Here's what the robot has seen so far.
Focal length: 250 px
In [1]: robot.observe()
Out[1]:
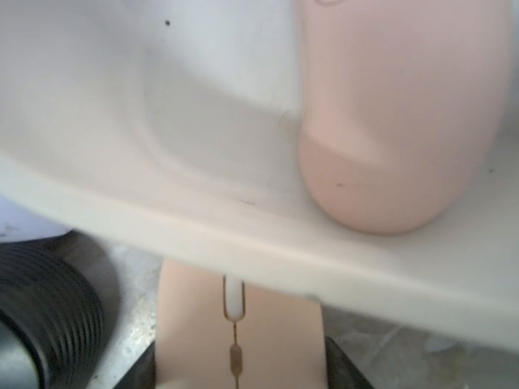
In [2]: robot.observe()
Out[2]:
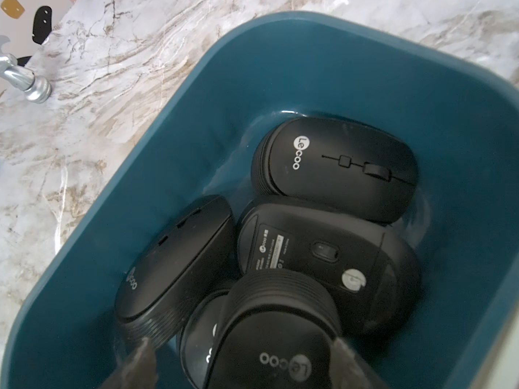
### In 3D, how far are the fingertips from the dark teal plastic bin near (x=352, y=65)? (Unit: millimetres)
139

